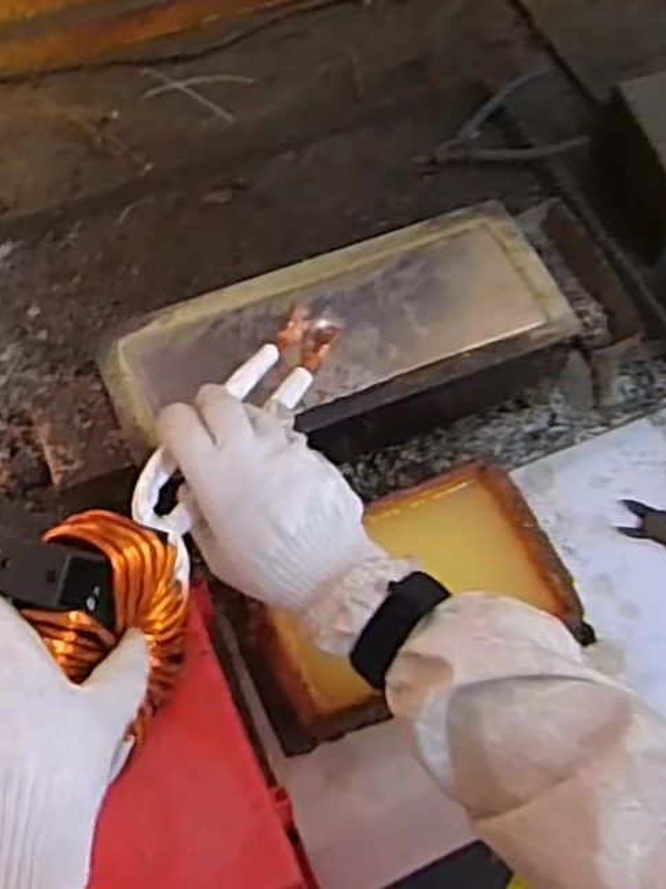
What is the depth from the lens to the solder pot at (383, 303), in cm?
70.0
